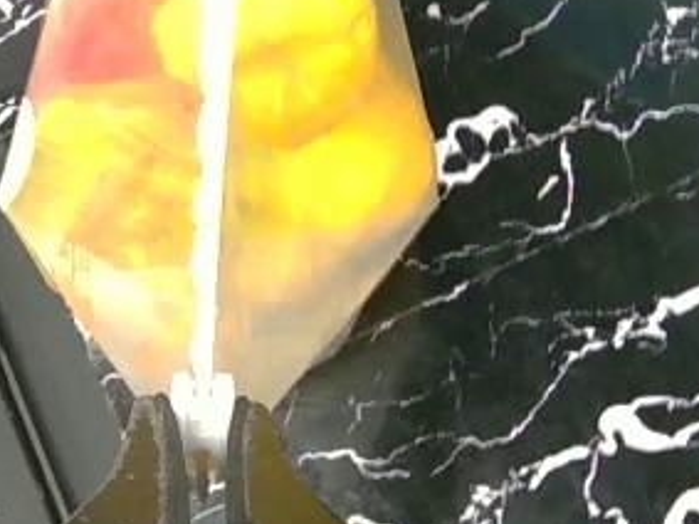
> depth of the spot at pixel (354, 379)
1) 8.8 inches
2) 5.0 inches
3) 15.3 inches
3
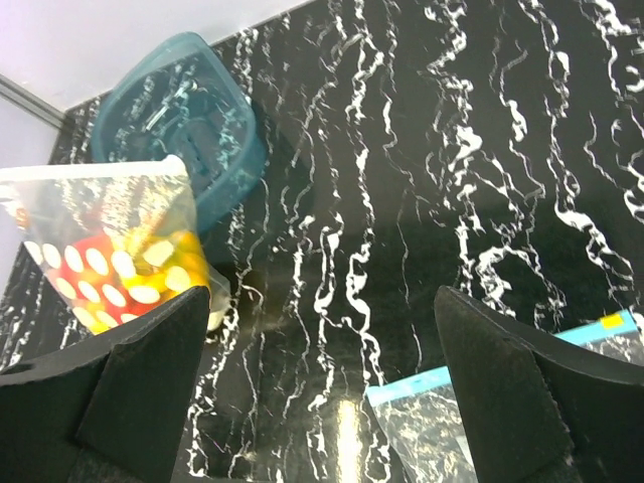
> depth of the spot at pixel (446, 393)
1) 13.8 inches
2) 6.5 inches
1
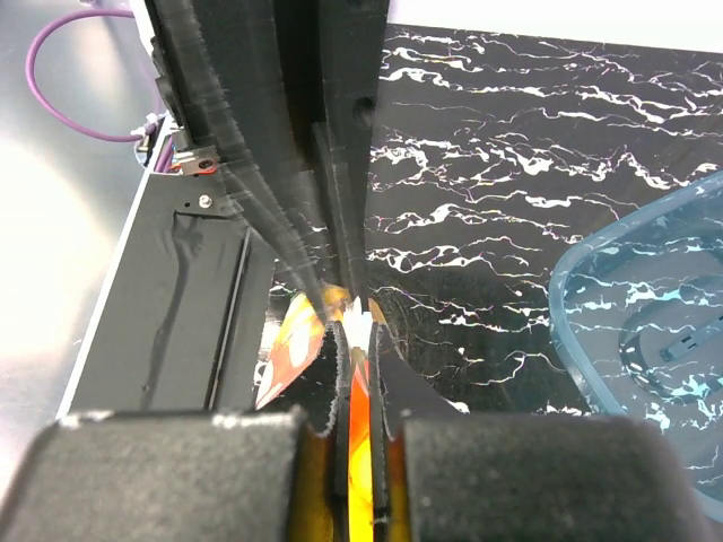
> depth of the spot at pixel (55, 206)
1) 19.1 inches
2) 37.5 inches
1
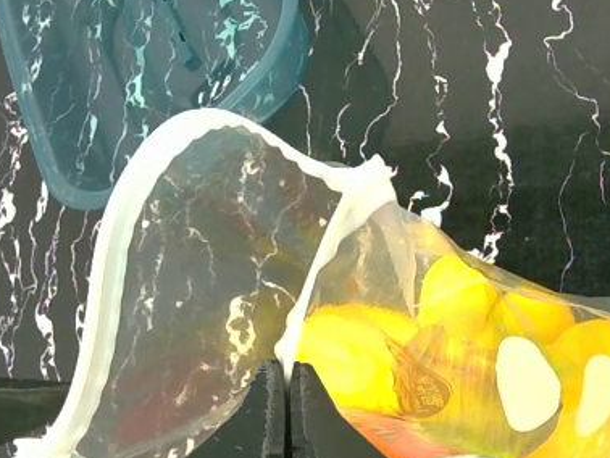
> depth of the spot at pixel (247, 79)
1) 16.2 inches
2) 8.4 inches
1
